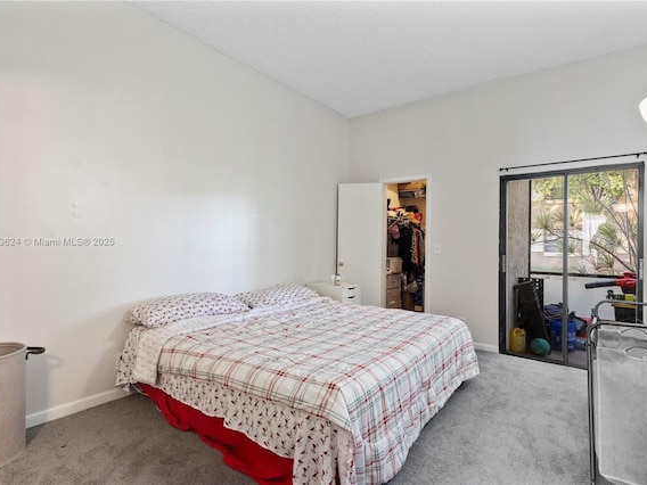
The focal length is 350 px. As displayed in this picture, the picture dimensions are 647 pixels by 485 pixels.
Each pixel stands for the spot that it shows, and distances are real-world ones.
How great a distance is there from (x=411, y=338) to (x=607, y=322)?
1.07 metres

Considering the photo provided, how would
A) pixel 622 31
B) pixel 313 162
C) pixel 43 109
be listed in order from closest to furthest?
pixel 43 109, pixel 622 31, pixel 313 162

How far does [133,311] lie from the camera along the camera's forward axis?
8.84 feet

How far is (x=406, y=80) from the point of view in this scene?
3924 mm

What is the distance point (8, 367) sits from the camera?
1.99 meters

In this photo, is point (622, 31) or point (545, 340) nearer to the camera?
point (622, 31)

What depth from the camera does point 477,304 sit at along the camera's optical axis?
13.1 feet

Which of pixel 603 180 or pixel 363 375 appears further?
pixel 603 180

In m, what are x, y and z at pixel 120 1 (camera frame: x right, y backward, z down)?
(-1.57, -2.76, -1.87)

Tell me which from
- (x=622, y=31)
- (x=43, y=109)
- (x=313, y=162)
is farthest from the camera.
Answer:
(x=313, y=162)

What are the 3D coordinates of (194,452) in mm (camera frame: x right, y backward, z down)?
(-738, -2026, 1204)

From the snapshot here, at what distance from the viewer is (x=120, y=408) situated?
260 cm

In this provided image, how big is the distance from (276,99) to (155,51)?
4.55 feet

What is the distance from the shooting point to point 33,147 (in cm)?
236

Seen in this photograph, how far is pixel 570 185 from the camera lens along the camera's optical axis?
11.4 feet

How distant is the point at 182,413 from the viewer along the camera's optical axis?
7.46 feet

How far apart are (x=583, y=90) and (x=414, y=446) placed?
362cm

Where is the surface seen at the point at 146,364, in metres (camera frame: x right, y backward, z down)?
(-1.20, -2.40, 0.83)

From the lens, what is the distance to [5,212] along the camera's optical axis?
2.26m

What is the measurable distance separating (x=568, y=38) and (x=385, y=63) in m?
1.62

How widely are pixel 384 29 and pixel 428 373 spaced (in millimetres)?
2777

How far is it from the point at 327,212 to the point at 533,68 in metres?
2.83

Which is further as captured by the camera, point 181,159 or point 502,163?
point 502,163
